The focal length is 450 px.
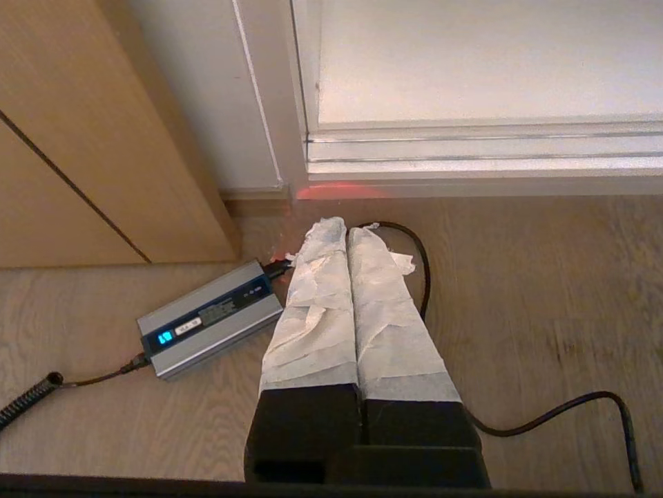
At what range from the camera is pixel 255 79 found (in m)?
0.581

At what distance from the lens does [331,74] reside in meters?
0.873

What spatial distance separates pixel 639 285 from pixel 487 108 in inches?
15.30

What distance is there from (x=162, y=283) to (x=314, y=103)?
0.423m

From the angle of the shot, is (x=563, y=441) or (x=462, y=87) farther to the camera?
(x=462, y=87)

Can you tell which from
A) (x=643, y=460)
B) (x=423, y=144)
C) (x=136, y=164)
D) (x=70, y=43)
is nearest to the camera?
(x=70, y=43)

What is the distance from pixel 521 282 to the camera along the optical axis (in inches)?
30.43

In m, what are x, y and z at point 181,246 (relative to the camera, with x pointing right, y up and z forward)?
(-0.249, 0.004, 0.726)

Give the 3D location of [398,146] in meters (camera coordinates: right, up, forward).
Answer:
(0.116, 0.181, 0.810)

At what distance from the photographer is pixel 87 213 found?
0.616 meters

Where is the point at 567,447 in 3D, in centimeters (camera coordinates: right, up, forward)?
(33.9, -28.6, 66.5)

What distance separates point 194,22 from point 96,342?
0.549 m

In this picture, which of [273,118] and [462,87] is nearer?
[273,118]

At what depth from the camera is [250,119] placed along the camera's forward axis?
64.6 centimetres

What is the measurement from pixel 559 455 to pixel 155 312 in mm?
645

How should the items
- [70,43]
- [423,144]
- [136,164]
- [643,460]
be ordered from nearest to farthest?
1. [70,43]
2. [136,164]
3. [643,460]
4. [423,144]

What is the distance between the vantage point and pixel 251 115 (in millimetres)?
640

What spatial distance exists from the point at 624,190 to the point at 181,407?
0.845 metres

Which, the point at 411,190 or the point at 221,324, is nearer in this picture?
the point at 221,324

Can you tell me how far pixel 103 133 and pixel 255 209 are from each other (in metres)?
0.391

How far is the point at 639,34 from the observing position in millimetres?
880

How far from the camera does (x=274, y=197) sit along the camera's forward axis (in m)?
0.818

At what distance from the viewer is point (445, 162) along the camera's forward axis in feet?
2.607
